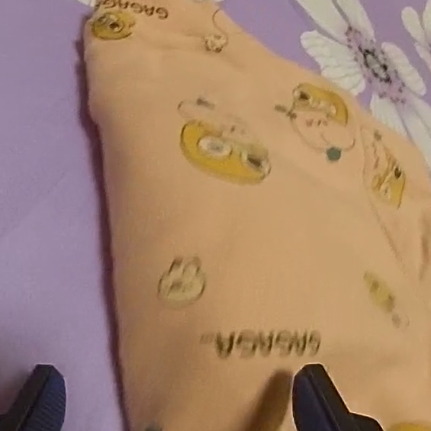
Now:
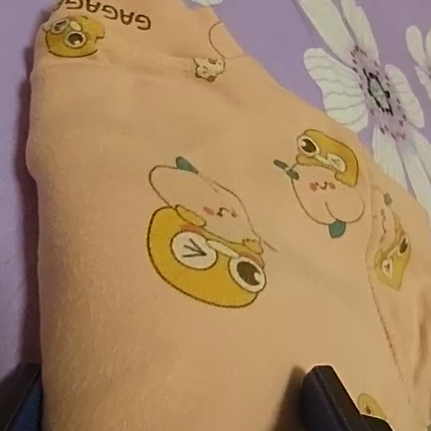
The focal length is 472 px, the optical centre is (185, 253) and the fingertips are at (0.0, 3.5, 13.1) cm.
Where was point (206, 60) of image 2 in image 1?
[212, 36]
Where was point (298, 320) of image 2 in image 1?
[299, 207]
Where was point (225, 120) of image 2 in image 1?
[232, 79]
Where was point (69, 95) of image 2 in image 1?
[115, 64]
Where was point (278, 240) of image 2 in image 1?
[280, 158]
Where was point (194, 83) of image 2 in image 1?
[205, 54]
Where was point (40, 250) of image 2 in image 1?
[105, 166]
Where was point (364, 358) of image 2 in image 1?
[366, 253]
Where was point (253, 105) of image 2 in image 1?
[254, 69]
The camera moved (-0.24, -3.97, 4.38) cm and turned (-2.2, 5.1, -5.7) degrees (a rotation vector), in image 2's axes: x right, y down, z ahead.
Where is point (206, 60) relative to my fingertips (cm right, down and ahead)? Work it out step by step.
In image 1: (212, 36)
Lens distortion: too large to triangulate
Depth: about 16.3 cm
Right of the camera: about 0.8 cm
Down from the camera: about -7.1 cm
Offset = (right, down, depth) - fingertips = (0.8, -7.1, 16.3) - (0.0, 3.5, 13.1) = (0.8, -10.6, 3.2) cm
Between the fingers? no
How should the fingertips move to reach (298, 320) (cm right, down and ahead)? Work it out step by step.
In image 1: (299, 207)
Lens distortion: small
Without the rotation = (299, 207) rotated by (2.2, -5.1, 5.7) degrees = (261, 199)
Shift in y = 199 - 320 = -121 px
Pixels from centre = 199 - 253 = -54 px
Depth = (focal length * move down - pixels from centre * move ahead) / shift = (472 * (-3.97) - (-54) * 4.38) / (-121) = (-1873.84 - (-236.52)) / (-121) = -1637.32 / (-121) = 13.5 cm
Right of the camera = (x - centre x) * depth / focal length = (298 - 185) * 13.5 / 472 = 3.2 cm
Down from the camera = (y - centre y) * depth / focal length = (320 - 253) * 13.5 / 472 = 1.9 cm
Offset = (right, down, depth) - fingertips = (3.2, 1.9, 13.5) - (0.0, 3.5, 13.1) = (3.2, -1.6, 0.4) cm
Between the fingers? maybe
